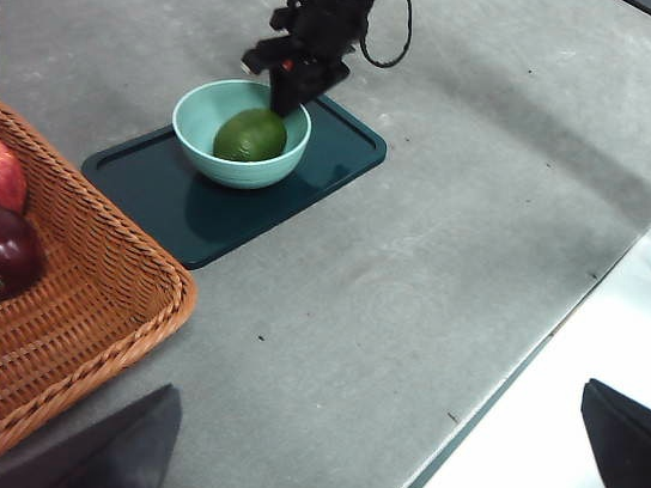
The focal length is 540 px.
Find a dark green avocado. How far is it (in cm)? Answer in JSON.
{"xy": [249, 135], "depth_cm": 49.0}
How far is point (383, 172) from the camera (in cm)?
56.8
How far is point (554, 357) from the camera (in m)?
0.460
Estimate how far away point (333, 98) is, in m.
0.634
